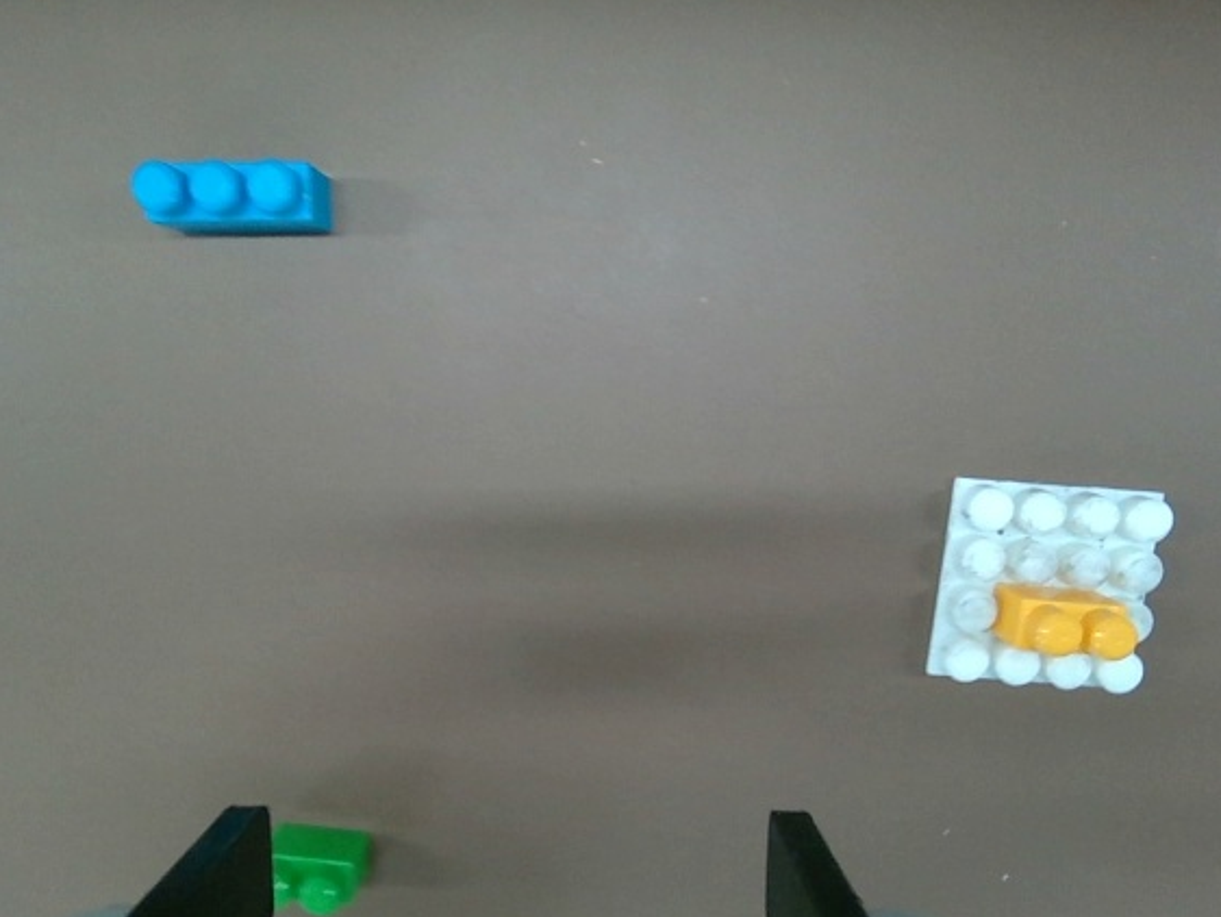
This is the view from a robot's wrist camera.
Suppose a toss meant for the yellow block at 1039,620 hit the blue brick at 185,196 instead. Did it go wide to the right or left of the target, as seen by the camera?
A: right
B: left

B

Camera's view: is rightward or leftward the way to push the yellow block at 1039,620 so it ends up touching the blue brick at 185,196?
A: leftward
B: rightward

A

